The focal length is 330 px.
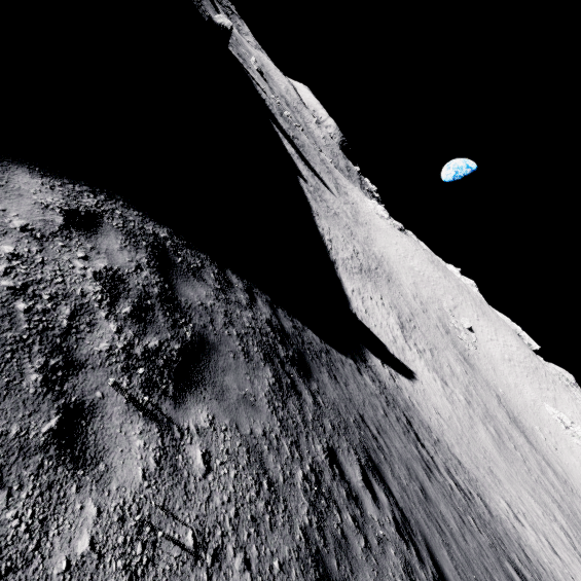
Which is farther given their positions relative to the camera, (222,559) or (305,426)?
(305,426)

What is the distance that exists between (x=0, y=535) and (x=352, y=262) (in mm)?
42359

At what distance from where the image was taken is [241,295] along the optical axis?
6.52 meters

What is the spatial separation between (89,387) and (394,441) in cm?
1071

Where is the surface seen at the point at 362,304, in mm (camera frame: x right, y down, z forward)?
(7578, 1458, 35039)

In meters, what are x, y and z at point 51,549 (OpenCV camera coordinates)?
(-1.18, 1.27, 1.65)

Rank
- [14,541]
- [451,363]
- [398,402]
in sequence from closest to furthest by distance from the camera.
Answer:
[14,541] < [398,402] < [451,363]

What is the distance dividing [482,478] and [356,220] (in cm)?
5405

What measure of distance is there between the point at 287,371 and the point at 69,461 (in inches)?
170

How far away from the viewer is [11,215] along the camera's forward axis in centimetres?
270

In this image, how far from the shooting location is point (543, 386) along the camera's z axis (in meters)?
63.4

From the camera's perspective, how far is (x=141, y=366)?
9.44 ft

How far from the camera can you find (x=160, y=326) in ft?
11.3

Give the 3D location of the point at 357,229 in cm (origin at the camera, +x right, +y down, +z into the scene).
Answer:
(1291, -1185, 6359)

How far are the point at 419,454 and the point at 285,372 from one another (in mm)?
10623

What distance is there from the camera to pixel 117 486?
82.2 inches

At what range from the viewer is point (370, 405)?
39.3 feet

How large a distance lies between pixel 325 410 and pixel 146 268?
434 centimetres

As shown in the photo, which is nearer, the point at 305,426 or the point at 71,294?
the point at 71,294

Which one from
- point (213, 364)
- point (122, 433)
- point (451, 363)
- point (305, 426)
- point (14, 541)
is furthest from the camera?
point (451, 363)

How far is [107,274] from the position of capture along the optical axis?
325cm

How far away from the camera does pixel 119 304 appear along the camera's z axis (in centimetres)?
312

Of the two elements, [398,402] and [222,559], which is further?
[398,402]
